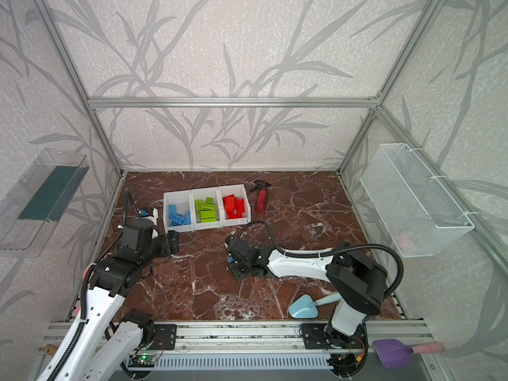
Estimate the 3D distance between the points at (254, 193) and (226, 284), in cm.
45.3
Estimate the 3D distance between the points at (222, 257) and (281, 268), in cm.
37.0
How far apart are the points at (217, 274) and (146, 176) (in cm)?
63.8
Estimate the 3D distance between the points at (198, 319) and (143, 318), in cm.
20.1
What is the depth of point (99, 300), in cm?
44.9
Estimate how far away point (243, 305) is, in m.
0.817
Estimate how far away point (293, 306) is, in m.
0.809
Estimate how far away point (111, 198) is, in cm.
118.0
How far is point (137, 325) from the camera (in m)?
0.636
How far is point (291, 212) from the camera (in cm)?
106.2
